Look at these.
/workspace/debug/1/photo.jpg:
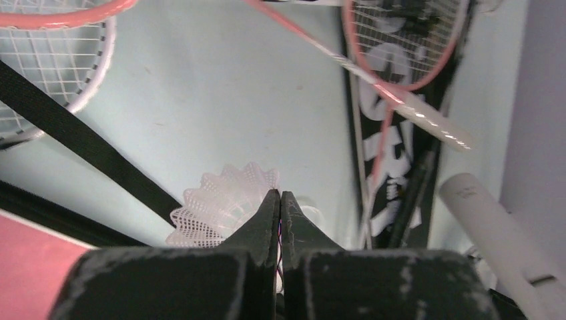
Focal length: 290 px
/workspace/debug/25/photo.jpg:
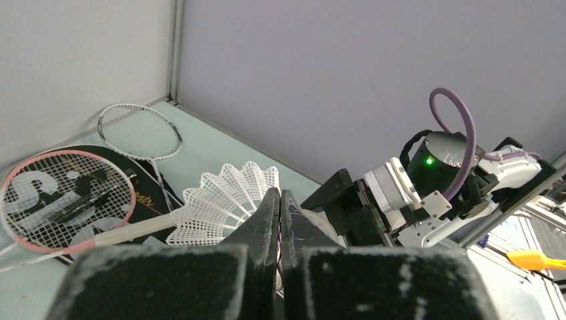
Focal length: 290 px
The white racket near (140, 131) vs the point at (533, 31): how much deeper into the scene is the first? 22 cm
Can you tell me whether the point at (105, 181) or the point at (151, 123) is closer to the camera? the point at (105, 181)
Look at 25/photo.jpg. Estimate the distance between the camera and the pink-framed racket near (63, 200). 55 cm
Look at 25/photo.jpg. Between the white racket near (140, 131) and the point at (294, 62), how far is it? 46 cm
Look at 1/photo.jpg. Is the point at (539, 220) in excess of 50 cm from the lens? yes
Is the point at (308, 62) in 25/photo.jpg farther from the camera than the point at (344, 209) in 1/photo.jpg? yes
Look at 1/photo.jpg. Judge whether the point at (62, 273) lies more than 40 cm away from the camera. no
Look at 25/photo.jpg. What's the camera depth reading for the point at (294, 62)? 77 cm
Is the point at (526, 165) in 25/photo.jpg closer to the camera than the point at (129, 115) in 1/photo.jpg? no
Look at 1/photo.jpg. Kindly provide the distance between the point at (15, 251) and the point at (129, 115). 11 cm
